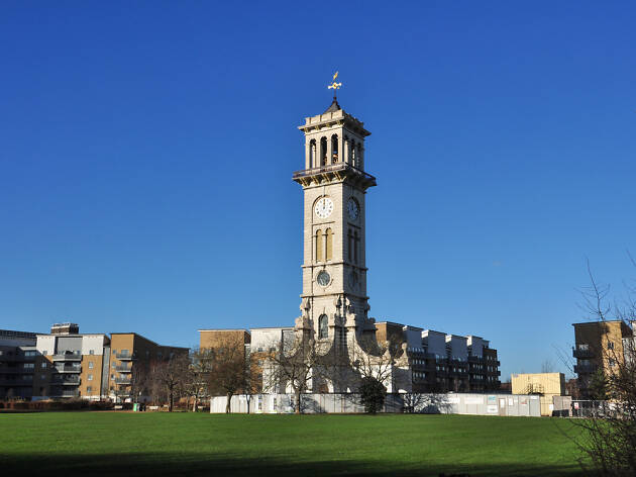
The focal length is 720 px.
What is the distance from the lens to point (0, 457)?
2817 centimetres

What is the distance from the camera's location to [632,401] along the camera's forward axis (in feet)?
51.1

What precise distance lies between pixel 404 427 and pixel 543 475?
28.0m

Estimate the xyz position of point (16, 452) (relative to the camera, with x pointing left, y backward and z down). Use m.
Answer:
(12.62, -30.31, 8.94)

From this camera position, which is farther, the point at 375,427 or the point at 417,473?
the point at 375,427

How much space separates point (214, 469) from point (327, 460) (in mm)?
5011

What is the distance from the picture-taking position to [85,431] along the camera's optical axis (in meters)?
45.0

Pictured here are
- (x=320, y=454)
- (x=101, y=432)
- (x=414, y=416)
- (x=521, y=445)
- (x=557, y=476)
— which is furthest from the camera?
(x=414, y=416)

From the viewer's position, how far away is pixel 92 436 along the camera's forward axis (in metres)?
40.5

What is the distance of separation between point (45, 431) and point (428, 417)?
38.4 m

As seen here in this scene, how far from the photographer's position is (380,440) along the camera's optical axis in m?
38.5

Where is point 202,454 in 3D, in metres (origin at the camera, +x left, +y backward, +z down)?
(4.76, -29.78, 8.87)

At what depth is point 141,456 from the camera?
28.7 metres

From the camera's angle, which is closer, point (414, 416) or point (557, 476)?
point (557, 476)

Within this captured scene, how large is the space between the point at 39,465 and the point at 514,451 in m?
19.8

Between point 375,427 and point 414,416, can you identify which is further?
point 414,416

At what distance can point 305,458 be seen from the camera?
28391 millimetres

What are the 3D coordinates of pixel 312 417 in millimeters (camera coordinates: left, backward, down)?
(540, -70438, 17437)

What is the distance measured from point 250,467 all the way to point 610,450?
1271 cm

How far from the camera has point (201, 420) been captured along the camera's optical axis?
6156 cm

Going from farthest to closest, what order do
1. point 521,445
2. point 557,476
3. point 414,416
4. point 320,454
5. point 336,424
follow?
1. point 414,416
2. point 336,424
3. point 521,445
4. point 320,454
5. point 557,476

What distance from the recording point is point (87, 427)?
48.8 m

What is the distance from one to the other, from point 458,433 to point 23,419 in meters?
38.1
